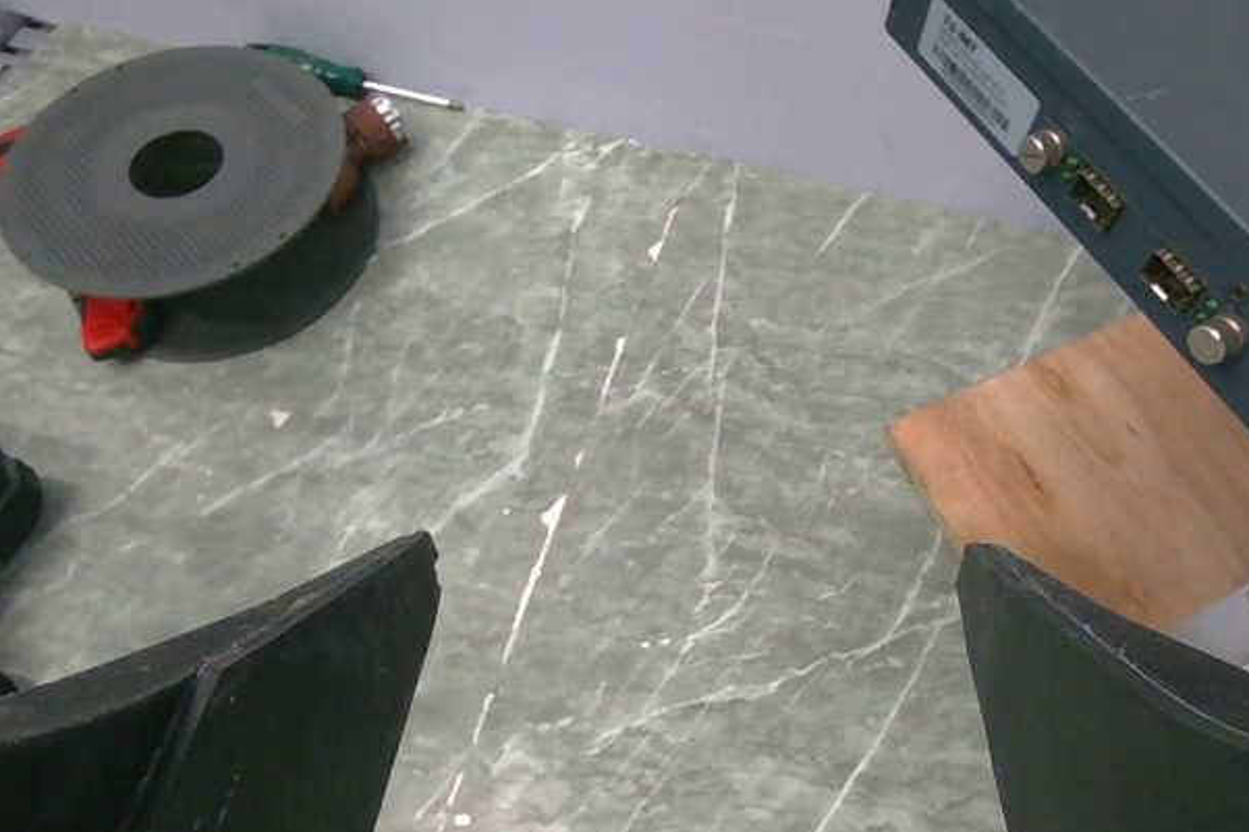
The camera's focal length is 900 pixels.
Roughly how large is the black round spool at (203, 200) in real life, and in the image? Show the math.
Physical size ≈ 18.2 cm
Endpoints: (33, 269), (345, 144)
Size in pixels = √((345 − 33)² + (269 − 144)²) = 336 px
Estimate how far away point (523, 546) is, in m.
0.501
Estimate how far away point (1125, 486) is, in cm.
51.3
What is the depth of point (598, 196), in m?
0.616
